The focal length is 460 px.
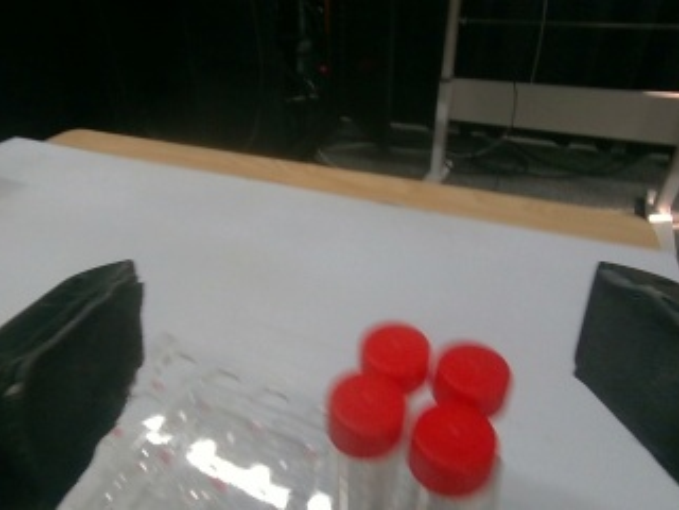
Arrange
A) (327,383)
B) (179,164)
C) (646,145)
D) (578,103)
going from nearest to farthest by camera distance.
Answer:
(327,383), (179,164), (578,103), (646,145)

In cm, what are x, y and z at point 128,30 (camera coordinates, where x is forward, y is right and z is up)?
(145.0, -68.7, 72.9)

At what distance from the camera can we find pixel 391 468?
0.119 metres

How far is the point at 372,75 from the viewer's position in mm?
1785

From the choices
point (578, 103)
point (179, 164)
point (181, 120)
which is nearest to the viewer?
point (179, 164)

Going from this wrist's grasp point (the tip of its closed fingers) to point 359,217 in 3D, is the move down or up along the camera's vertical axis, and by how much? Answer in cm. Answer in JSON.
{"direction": "up", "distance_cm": 4.1}

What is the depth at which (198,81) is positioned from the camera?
5.090 feet

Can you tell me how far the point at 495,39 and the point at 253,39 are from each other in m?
0.908

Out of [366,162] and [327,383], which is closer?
[327,383]

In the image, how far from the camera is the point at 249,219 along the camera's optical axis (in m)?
0.439

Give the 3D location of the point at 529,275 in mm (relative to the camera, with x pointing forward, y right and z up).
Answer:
(363, 145, -15)

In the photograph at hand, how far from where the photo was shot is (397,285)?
14.00 inches

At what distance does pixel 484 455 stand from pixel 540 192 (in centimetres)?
178.7

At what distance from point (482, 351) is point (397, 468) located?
4.0cm

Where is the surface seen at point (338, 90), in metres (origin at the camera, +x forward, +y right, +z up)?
(2.173, -0.008, 0.775)

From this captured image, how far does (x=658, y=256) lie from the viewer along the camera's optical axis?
0.380m

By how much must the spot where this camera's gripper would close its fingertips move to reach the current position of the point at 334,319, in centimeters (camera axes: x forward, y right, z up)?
(21.3, -0.6, -3.9)

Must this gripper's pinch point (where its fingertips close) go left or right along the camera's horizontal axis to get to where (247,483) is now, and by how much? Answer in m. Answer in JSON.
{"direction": "left", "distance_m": 0.035}

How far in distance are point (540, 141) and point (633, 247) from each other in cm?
187.6

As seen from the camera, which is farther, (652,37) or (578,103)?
(652,37)

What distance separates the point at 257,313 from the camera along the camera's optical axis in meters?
0.332

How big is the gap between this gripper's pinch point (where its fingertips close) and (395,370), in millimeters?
32

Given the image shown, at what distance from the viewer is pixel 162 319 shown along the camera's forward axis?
0.327 m

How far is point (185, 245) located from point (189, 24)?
51.79 inches

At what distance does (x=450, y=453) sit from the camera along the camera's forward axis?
10.8 cm

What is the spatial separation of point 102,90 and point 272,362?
61.69 inches

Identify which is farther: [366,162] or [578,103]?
[366,162]
